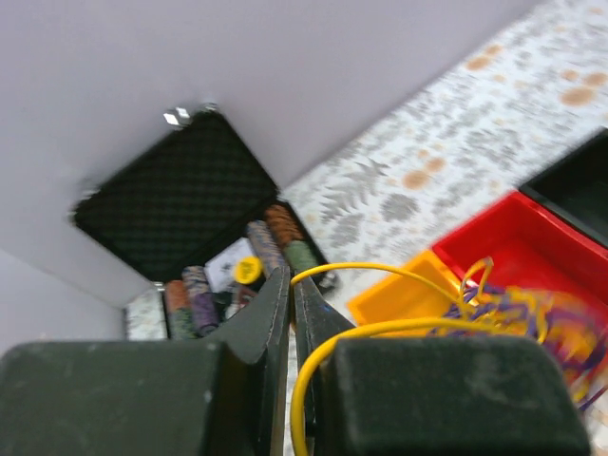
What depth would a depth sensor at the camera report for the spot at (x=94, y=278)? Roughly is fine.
The camera is separated from the spot at (x=94, y=278) by 71 centimeters.
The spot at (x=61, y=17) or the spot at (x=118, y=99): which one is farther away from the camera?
Of the spot at (x=61, y=17) and the spot at (x=118, y=99), the one sitting further away is the spot at (x=118, y=99).
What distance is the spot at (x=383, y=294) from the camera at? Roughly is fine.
In this image, the depth of the spot at (x=383, y=294) is roughly 45 centimeters.
